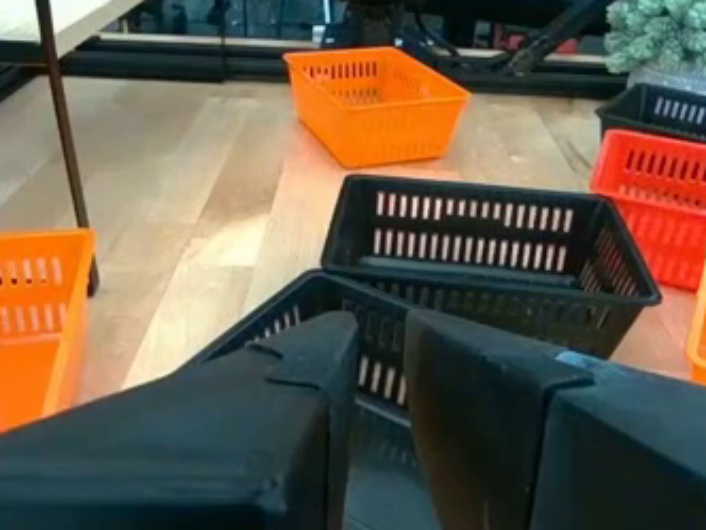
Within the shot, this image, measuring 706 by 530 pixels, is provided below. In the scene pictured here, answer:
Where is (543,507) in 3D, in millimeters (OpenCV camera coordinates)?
(17, 22, 64)

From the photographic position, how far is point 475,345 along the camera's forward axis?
7.9 cm

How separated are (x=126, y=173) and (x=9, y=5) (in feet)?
0.593

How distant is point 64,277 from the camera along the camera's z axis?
344mm

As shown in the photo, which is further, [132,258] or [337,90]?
[337,90]

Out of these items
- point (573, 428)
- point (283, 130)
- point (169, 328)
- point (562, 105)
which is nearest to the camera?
point (573, 428)

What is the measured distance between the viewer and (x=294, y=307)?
0.319m

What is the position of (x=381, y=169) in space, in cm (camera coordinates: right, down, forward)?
(2.3, -7.8, 56.1)

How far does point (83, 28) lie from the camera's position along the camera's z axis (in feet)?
1.151

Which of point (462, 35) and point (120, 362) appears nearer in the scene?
point (120, 362)

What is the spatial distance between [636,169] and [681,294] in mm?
95

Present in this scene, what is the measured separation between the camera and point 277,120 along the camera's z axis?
2.105 feet

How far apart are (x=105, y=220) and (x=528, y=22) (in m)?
0.753

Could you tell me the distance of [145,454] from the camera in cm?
4.4

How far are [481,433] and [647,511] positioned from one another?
1.10 inches

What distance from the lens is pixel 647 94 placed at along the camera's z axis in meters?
0.614

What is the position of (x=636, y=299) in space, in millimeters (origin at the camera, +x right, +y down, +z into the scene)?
(130, 15, 323)

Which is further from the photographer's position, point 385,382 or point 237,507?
point 385,382

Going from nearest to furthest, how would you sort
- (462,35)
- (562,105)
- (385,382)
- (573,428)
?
1. (573,428)
2. (385,382)
3. (562,105)
4. (462,35)

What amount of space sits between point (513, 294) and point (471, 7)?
31.34 inches

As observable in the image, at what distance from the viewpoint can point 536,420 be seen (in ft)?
0.212

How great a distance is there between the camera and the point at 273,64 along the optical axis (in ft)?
2.426

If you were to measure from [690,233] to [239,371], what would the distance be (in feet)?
1.337
